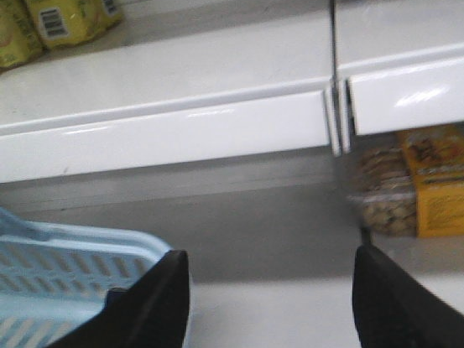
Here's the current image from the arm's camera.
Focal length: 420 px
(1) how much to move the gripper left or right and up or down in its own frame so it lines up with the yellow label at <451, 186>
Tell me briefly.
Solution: The gripper should go 19.6 cm right and 10.1 cm down.
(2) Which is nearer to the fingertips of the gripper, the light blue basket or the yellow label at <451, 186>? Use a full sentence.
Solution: Between the light blue basket and the yellow label at <451, 186>, the closer to the fingers is the light blue basket.
